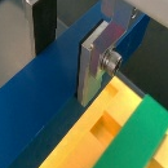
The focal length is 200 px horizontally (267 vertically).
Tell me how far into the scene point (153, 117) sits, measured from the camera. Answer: 23.8 cm
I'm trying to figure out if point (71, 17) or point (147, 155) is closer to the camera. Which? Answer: point (147, 155)
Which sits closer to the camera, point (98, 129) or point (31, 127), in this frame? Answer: point (31, 127)
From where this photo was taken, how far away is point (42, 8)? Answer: 14.0 cm
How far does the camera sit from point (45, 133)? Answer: 12.8 cm
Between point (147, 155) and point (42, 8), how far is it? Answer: 15.1 cm
